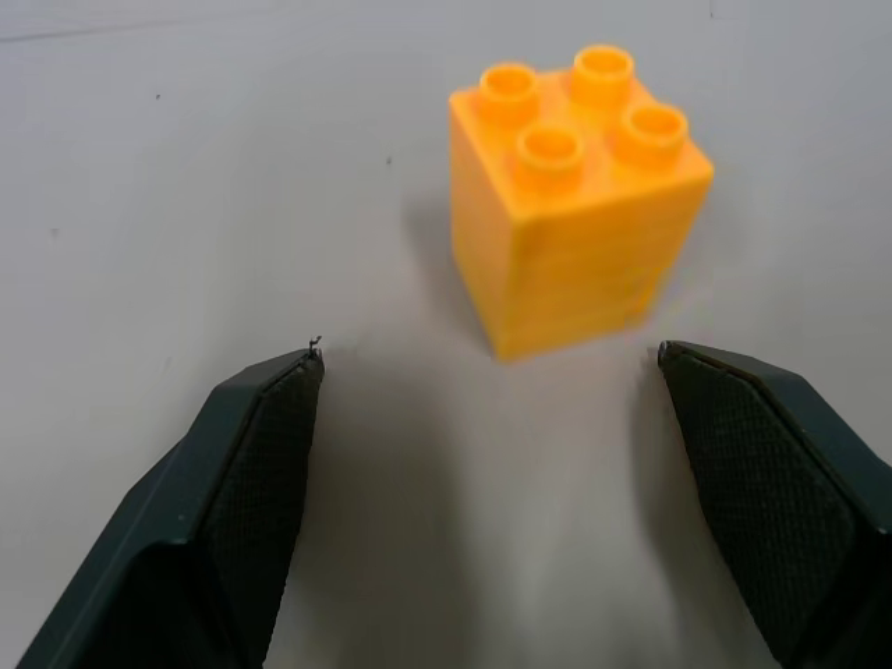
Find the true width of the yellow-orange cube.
1.7 inches or so.
